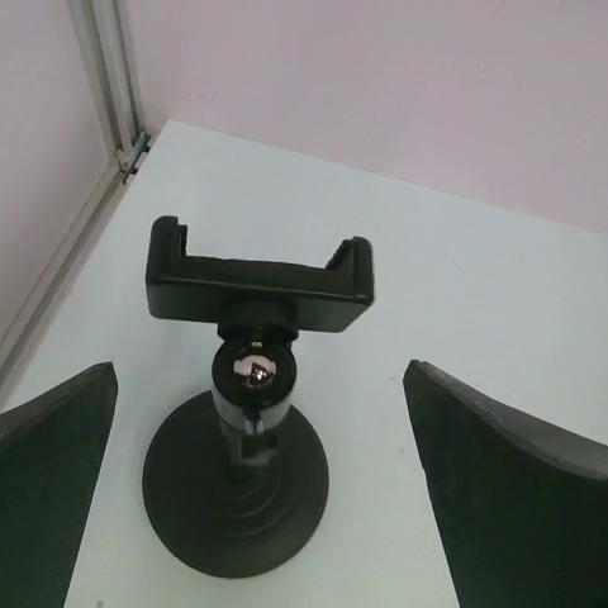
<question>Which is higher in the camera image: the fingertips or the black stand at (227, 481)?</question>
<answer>The fingertips.</answer>
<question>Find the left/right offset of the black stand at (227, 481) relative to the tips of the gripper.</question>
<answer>2.1 cm to the left.</answer>
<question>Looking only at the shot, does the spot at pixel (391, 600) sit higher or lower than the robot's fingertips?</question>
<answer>Lower.</answer>
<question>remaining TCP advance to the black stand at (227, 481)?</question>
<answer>2.2 cm.</answer>
